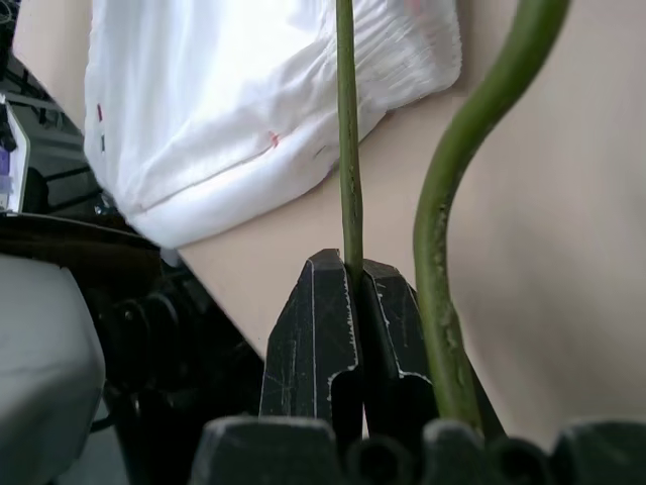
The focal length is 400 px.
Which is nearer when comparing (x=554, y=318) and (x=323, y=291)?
(x=323, y=291)

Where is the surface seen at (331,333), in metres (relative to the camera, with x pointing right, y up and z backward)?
(0.002, -0.014, -0.063)

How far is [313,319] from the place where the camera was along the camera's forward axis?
0.07 m

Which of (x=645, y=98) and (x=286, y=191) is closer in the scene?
(x=645, y=98)

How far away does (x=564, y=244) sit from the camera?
0.12 metres

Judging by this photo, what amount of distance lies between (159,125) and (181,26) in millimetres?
67

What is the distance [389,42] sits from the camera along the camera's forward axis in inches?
5.16

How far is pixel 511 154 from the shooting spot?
0.423ft

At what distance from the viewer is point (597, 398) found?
0.11m

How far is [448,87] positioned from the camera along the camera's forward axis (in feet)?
0.45

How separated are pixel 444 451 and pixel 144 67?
0.33 metres

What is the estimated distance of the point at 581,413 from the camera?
117mm

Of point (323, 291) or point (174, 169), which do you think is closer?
point (323, 291)

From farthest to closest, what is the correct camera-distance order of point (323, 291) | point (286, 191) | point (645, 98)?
point (286, 191) > point (645, 98) > point (323, 291)

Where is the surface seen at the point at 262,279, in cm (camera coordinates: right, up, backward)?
(-2.8, -2.0, -20.6)

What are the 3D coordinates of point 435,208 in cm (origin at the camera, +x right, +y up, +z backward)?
(1.7, 0.5, -5.6)

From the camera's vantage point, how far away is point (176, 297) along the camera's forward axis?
14.61 inches

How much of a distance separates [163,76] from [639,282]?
0.29 meters

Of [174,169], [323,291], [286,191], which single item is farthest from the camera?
[174,169]

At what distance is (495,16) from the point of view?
131 mm

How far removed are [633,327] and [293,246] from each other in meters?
0.13

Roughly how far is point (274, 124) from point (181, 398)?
11.49 inches

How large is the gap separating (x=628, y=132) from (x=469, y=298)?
0.220 ft
